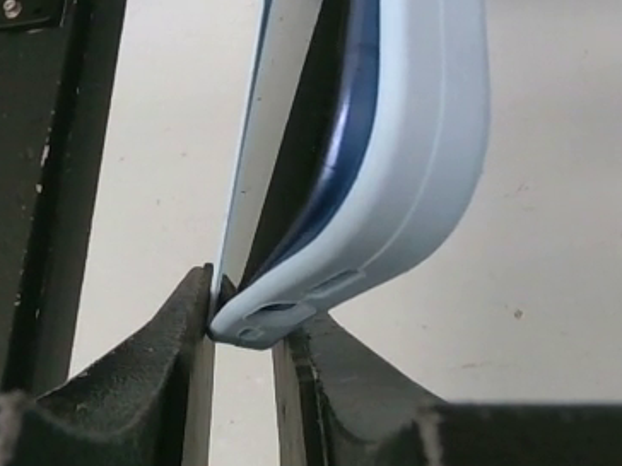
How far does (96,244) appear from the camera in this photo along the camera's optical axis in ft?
1.327

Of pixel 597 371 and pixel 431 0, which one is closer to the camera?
pixel 431 0

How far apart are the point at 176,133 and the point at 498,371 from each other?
0.237 m

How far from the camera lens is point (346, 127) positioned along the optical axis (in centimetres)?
6.5

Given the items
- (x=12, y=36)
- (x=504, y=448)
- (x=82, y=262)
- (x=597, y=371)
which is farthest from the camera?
(x=12, y=36)

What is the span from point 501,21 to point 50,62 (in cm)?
30.7

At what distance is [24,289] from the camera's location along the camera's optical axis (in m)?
0.400

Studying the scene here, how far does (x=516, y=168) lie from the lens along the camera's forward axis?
37.6 cm

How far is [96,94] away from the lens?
45.9 cm

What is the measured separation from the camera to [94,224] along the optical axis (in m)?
0.411

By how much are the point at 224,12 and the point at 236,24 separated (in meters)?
0.016

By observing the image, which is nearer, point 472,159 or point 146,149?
point 472,159

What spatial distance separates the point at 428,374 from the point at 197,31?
0.274 metres

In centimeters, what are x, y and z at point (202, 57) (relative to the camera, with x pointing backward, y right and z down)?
(-44.4, -7.4, -11.9)

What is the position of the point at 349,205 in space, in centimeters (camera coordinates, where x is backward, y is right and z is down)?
(-6.7, 0.4, -0.3)

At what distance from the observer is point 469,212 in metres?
0.372

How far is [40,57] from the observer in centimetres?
46.4

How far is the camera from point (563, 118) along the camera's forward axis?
38.2cm

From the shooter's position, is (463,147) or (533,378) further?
(533,378)

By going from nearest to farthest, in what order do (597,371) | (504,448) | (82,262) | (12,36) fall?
(504,448), (597,371), (82,262), (12,36)

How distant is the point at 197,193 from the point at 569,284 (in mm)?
213

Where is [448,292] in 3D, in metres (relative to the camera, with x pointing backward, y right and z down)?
(-0.357, 0.071, 0.031)

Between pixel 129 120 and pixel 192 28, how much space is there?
0.264 feet
